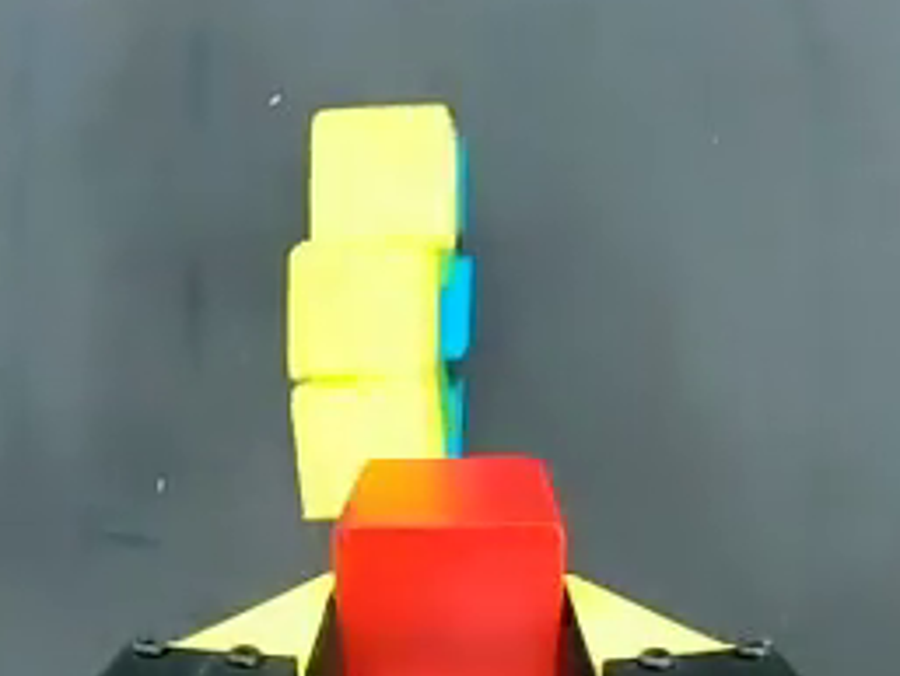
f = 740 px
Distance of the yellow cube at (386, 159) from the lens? The depth is 6.4 in.
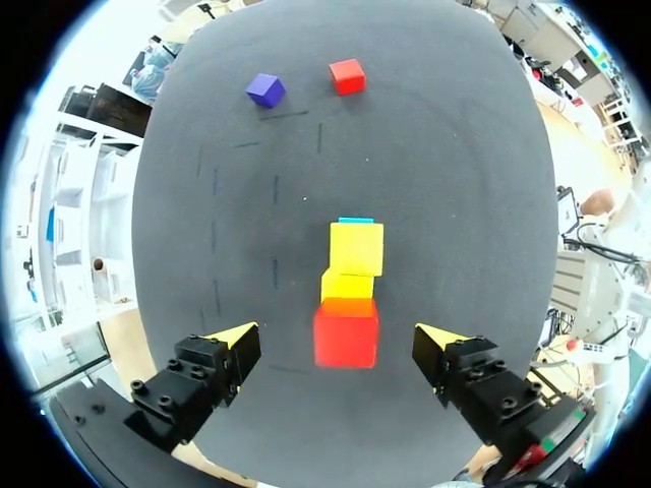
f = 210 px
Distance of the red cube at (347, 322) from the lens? The depth is 3.8 in.
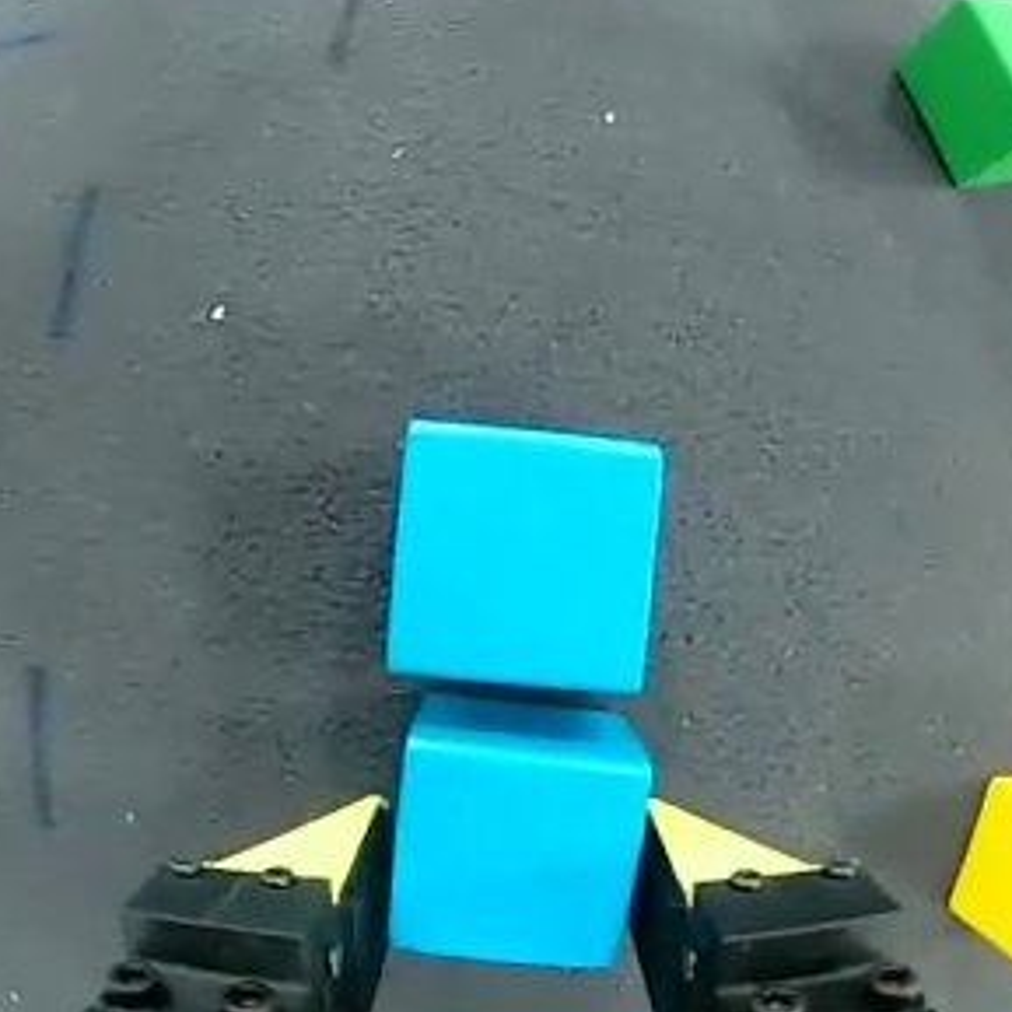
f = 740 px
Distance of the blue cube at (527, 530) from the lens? The depth is 3.3 in.
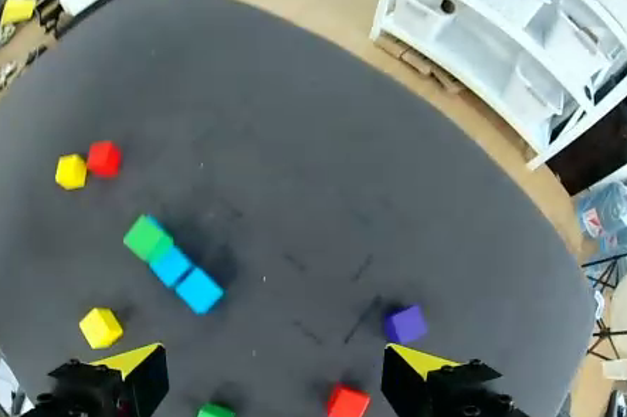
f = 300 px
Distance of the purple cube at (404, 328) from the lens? The depth is 10.0 in.
